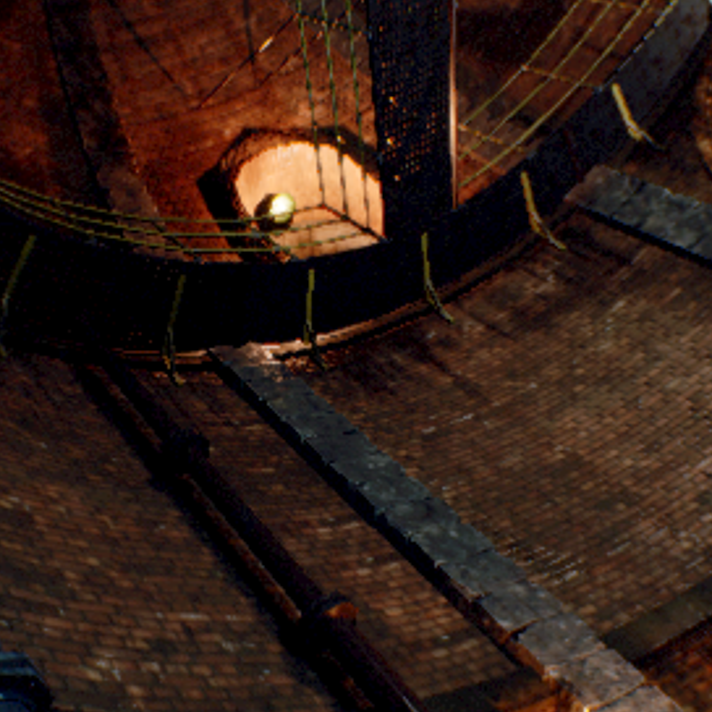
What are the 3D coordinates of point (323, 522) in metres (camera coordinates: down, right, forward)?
(1.41, -0.29, 6.93)

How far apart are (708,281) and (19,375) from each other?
7.60 meters

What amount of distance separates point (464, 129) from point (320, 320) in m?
3.55

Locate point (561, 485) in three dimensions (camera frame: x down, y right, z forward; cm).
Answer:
(126, 192, 809)

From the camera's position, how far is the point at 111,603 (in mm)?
4575

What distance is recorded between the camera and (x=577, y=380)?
30.9 feet

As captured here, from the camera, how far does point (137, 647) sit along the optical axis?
4.32 meters

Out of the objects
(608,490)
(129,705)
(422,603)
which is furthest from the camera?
(608,490)

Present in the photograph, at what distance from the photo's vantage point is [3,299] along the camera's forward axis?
736 cm

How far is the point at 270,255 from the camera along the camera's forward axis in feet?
37.3

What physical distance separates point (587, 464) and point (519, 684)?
3.19m

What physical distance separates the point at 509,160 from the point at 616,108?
5.11ft

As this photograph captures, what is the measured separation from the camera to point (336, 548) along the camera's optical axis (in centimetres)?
661

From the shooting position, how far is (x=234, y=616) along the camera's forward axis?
5.20m

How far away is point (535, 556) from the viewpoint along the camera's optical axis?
23.6 ft

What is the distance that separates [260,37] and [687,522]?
991 cm

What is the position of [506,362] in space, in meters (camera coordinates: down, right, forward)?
(0.11, 1.69, 9.81)

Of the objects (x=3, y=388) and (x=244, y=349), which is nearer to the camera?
(x=3, y=388)

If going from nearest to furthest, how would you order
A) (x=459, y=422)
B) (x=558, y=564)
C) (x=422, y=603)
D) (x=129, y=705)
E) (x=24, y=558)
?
1. (x=129, y=705)
2. (x=24, y=558)
3. (x=422, y=603)
4. (x=558, y=564)
5. (x=459, y=422)

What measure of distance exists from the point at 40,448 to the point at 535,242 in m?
7.41

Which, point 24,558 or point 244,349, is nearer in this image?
point 24,558

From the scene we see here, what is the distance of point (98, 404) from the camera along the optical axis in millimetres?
7313

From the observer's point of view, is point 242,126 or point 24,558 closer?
point 24,558
